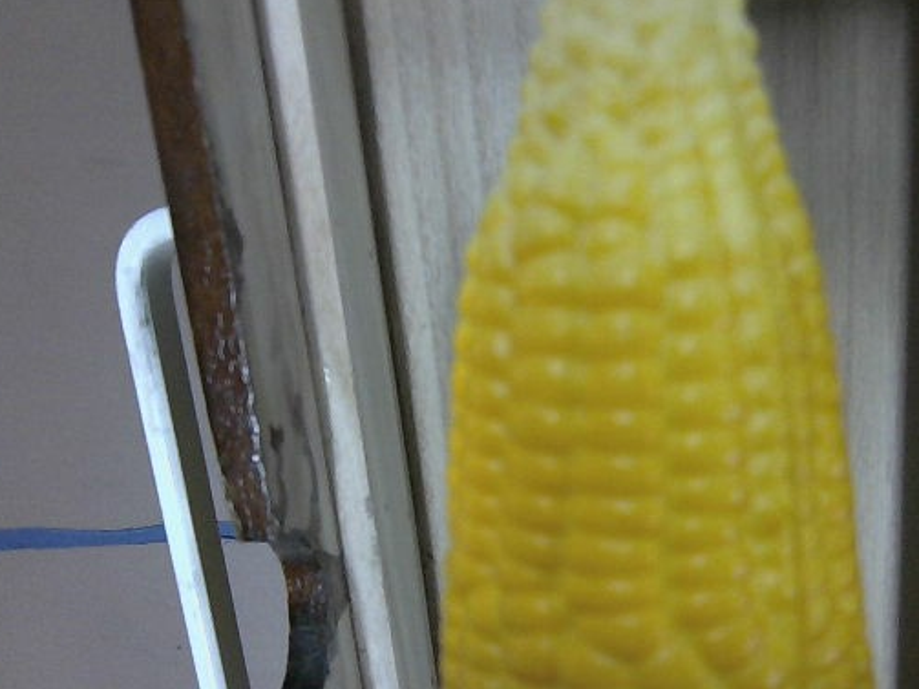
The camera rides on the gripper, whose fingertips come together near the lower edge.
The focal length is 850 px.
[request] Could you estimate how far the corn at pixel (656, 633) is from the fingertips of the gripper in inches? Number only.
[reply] 2.7
